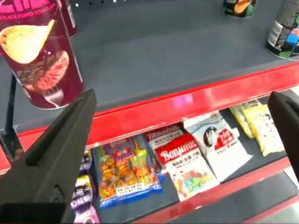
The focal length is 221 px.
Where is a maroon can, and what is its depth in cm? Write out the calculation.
Pixel: (30, 43)
Edges: (1, 50), (62, 17)
Apparent span = sqrt((62 - 1)^2 + (50 - 17)^2) = 69 px
Physical span: about 6.2 cm
Depth = focal length * physical span / apparent span = 221 * 6.2 / 69 = 19.9 cm
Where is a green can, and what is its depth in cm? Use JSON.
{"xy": [297, 23], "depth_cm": 30.8}
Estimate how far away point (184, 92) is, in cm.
27.1
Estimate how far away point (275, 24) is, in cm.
33.5
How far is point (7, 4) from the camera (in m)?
0.167
